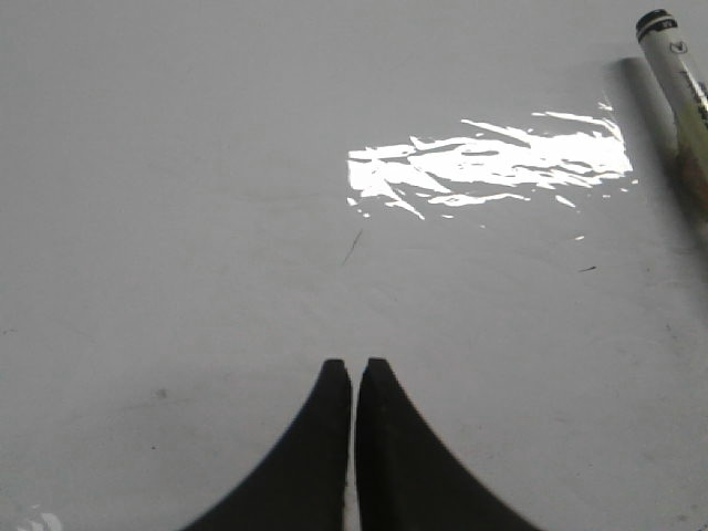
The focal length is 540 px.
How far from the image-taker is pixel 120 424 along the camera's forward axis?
0.618 feet

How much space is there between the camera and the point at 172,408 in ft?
0.62

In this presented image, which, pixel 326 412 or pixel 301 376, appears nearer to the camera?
pixel 326 412

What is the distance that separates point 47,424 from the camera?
18.8cm

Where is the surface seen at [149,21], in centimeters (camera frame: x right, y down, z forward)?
(-9.2, -10.0, 24.8)

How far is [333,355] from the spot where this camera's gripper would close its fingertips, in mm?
82

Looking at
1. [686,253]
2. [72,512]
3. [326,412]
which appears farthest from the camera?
[686,253]

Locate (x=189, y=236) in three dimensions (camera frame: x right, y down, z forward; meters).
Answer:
(-0.064, -0.003, 0.213)

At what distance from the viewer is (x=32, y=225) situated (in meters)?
0.21

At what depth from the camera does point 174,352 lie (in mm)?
197

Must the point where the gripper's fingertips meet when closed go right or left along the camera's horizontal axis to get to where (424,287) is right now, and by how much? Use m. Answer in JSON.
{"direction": "right", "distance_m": 0.027}

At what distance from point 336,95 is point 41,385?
160mm

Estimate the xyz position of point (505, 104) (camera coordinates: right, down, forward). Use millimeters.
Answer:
(66, -61, 239)

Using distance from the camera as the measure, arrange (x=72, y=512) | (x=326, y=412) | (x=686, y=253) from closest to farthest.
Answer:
(x=326, y=412)
(x=72, y=512)
(x=686, y=253)

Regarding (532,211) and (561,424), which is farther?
(532,211)

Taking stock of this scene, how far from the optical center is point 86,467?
0.18 m

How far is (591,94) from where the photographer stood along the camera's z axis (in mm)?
242

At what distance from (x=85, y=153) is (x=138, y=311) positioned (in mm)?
72

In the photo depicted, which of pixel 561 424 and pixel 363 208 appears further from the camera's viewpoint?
pixel 363 208

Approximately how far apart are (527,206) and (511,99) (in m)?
0.05

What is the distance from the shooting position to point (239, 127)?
0.23 m

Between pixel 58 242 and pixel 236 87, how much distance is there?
0.313 ft

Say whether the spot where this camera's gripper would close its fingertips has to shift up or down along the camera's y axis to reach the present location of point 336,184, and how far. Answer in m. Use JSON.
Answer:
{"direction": "up", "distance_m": 0.057}

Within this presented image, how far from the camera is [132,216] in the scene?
216 millimetres

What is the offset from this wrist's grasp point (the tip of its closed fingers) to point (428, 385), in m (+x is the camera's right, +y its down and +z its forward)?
(0.027, 0.017, 0.077)

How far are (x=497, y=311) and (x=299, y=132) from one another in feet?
0.36
